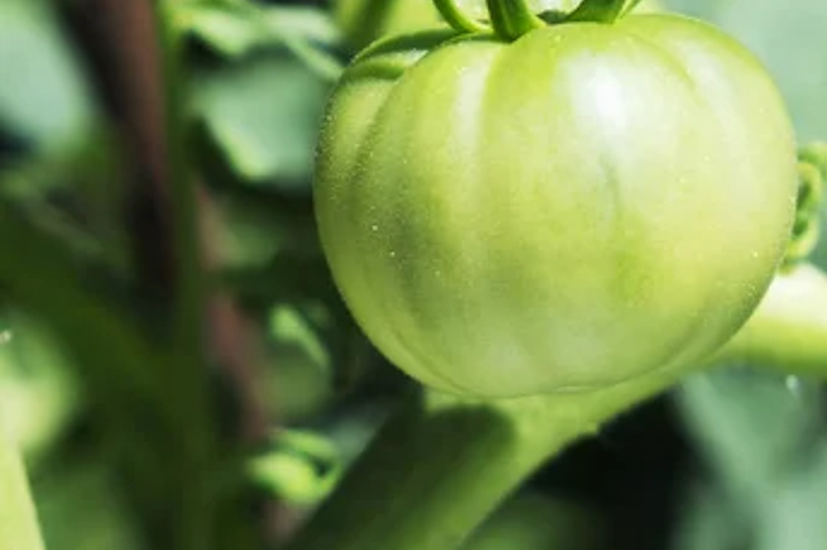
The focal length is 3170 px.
- point-to-point distance the green tomato at <556, 202>–pixel <450, 515> (centimetres): 6.8
- the green tomato at <556, 202> camera distance (centimetres): 32.4
- measured depth of pixel <450, 515> (centimetres): 37.8
- pixel <501, 118> distance from lens (centimetres): 32.5
- pixel <655, 207> z distance from camera (centimetres): 32.6
- depth of pixel <414, 138> (centimetres): 32.7
